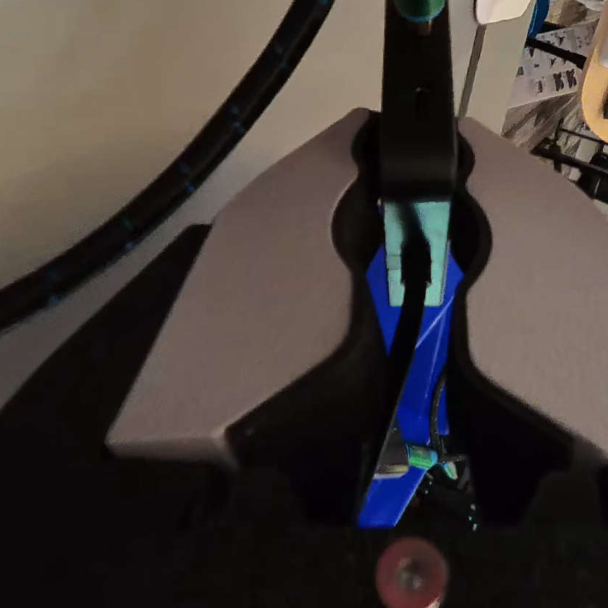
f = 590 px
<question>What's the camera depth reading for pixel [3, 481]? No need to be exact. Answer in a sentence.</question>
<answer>Seen from the camera, pixel [3, 481] lies at a depth of 7cm.</answer>
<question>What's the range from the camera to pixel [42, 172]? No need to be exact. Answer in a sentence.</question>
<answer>Pixel [42, 172] is at a depth of 21cm.</answer>
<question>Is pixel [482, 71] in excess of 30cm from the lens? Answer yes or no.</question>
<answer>Yes.</answer>
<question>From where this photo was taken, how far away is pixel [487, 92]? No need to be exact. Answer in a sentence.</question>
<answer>Measured from the camera, pixel [487, 92] is 56cm away.</answer>
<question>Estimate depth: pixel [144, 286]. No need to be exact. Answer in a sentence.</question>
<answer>In this image, the depth of pixel [144, 286] is roughly 9cm.</answer>
